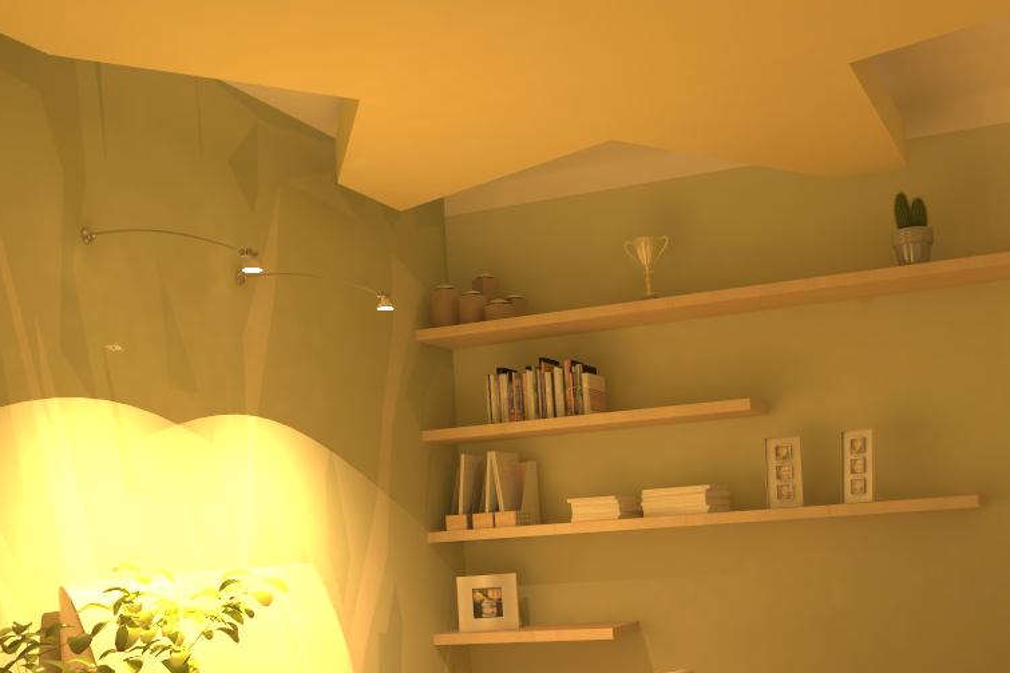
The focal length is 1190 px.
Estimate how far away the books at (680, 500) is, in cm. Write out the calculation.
Opposite edges: (641, 502), (729, 499)
Physical size ~ 33.1 cm
Apparent size = sqrt((729 - 641)**2 + (502 - 499)**2) = 88 px
Depth = focal length * physical size / apparent size = 1190 * 33.1 / 88 = 447.6 cm
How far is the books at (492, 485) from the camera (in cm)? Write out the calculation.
Opposite edges: (493, 451), (492, 512)
Physical size ~ 24.2 cm
Apparent size = sqrt((493 - 492)**2 + (512 - 451)**2) = 61 px
Depth = focal length * physical size / apparent size = 1190 * 24.2 / 61 = 472.1 cm
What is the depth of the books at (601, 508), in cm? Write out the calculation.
Opposite edges: (571, 508), (641, 507)
Physical size ~ 27.1 cm
Apparent size = sqrt((641 - 571)**2 + (508 - 507)**2) = 70 px
Depth = focal length * physical size / apparent size = 1190 * 27.1 / 70 = 460.7 cm
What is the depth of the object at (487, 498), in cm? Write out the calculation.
Opposite edges: (493, 459), (475, 528)
Physical size ~ 28.5 cm
Apparent size = sqrt((493 - 475)**2 + (528 - 459)**2) = 71 px
Depth = focal length * physical size / apparent size = 1190 * 28.5 / 71 = 477.7 cm
